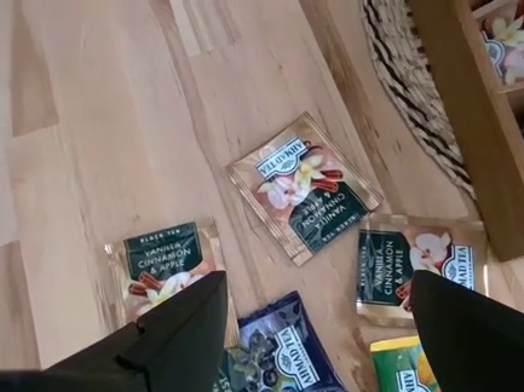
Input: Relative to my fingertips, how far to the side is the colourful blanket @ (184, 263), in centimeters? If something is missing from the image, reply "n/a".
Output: n/a
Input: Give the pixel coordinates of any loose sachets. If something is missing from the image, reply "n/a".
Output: (300, 188)
